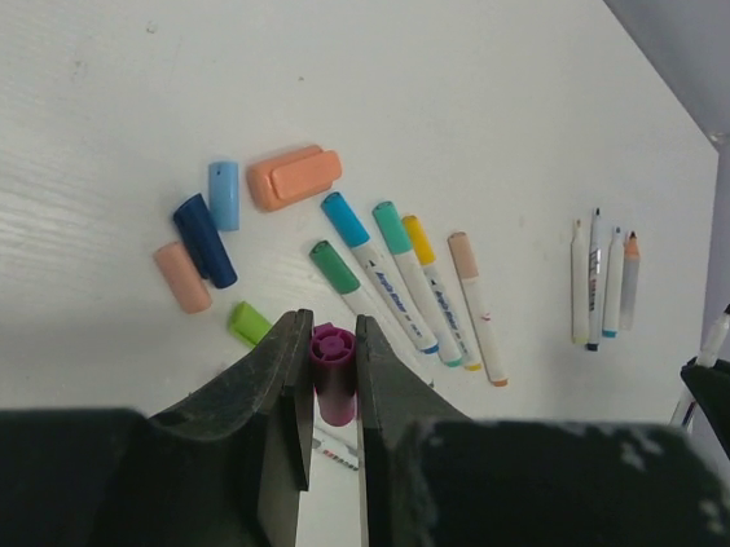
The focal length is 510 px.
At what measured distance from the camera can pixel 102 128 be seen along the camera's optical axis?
191mm

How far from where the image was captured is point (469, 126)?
0.349 metres

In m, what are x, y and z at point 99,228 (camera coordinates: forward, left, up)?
(0.192, 0.103, 0.018)

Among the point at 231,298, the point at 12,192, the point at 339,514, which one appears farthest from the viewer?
the point at 339,514

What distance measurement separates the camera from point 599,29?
1.579 feet

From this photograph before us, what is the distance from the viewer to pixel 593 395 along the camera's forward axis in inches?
19.77

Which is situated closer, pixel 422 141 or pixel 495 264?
pixel 422 141

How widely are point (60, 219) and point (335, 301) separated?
13.8 centimetres

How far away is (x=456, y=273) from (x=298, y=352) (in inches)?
9.84

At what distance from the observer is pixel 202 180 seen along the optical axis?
22.0 centimetres

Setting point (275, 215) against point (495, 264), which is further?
point (495, 264)

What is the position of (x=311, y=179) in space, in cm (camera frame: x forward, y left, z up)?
(23.9, 2.6, 4.5)

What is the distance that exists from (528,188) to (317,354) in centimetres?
32.1

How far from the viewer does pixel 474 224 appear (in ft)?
1.172

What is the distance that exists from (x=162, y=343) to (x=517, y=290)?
27.7 centimetres

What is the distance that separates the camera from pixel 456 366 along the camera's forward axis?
1.111 feet

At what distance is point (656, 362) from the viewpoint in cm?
61.9

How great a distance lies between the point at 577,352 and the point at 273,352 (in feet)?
1.412

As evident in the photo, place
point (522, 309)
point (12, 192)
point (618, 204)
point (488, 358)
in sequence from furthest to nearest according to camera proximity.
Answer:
point (618, 204) > point (522, 309) > point (488, 358) > point (12, 192)

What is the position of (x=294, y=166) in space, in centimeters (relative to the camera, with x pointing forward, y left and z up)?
(23.3, 3.3, 5.0)

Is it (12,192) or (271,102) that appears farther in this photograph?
(271,102)

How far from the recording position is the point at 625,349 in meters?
0.551

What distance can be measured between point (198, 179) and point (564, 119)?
34.4 centimetres
